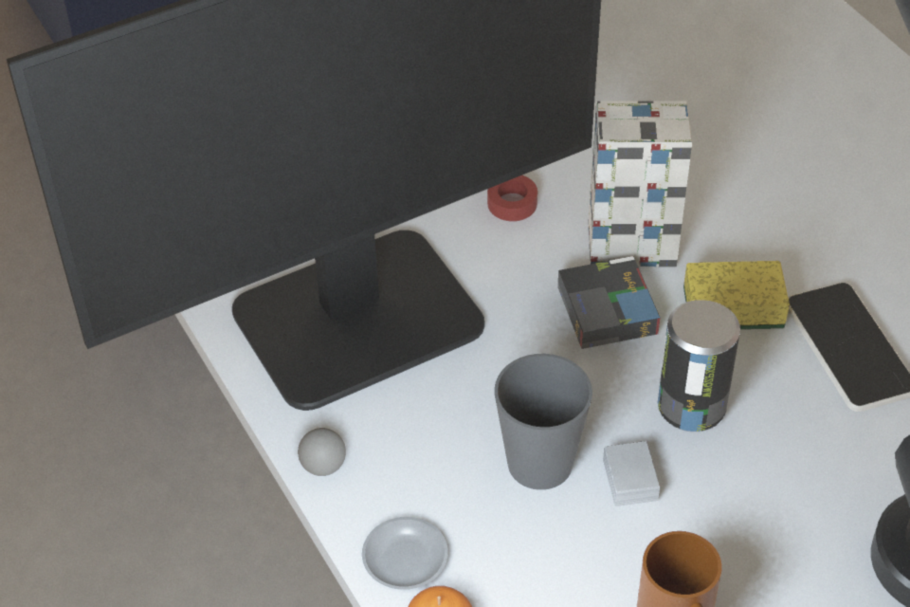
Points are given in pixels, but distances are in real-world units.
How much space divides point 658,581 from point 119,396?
1.162m

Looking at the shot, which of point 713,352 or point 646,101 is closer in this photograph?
point 713,352

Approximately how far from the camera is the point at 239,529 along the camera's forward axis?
223.8 centimetres

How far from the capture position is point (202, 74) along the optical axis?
1.353m

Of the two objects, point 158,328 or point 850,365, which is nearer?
point 850,365

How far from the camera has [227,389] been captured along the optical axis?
1617 mm

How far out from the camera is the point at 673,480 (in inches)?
60.45

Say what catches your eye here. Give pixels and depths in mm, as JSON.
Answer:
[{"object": "sponge", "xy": [741, 290], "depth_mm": 1644}, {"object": "phone", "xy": [850, 346], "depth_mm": 1630}]

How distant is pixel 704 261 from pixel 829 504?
0.318 metres

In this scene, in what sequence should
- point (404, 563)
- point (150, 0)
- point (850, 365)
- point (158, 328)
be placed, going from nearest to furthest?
point (404, 563) < point (850, 365) < point (158, 328) < point (150, 0)

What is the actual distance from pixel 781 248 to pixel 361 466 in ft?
1.677

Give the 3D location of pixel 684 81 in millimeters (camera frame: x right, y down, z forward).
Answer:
(266, -257, 1913)

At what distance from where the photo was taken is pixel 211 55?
134.5cm

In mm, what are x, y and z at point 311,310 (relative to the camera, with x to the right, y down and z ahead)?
(-145, 7, 1669)

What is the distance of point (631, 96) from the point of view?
6.221 ft

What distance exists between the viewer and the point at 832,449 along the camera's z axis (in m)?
1.557

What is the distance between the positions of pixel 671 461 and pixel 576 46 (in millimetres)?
400

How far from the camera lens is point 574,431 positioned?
1463 millimetres
